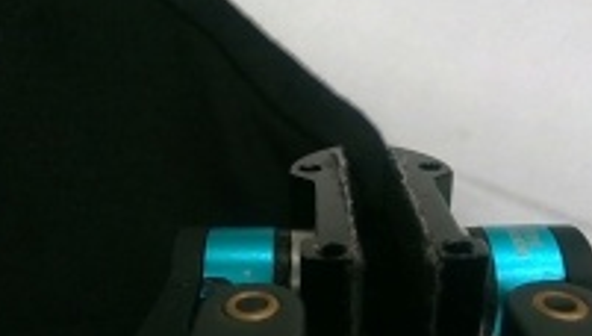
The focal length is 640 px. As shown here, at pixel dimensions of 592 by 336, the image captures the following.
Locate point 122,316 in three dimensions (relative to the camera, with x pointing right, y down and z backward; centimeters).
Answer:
(-2.5, 2.1, -9.2)

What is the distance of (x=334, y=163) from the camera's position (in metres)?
0.097

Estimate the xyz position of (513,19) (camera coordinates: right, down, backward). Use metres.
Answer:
(0.047, -0.032, -0.137)

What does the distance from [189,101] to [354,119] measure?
3.2cm

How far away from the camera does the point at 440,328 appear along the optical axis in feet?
0.247

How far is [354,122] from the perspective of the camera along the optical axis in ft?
0.382

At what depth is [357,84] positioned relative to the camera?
0.130 m

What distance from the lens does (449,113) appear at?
5.01 inches

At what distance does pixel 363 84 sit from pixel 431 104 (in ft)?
0.047

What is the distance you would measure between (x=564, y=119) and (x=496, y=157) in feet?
0.056

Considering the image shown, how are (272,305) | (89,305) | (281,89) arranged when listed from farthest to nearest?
(281,89), (89,305), (272,305)

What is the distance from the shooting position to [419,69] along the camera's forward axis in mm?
132

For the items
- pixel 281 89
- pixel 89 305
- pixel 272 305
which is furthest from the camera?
pixel 281 89

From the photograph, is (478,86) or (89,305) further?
(478,86)

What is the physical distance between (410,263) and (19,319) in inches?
2.22

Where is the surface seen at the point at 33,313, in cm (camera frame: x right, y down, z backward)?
(-3.8, 2.1, -9.2)

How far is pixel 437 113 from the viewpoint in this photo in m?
0.127

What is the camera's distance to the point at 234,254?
0.266 ft

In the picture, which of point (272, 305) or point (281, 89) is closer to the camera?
point (272, 305)

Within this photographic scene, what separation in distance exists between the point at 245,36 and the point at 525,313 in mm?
82

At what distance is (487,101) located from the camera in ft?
0.422

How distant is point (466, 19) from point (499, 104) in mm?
21
